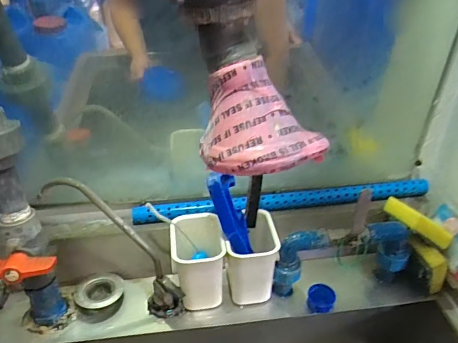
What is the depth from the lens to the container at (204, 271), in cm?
57.5
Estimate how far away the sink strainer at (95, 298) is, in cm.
58.9
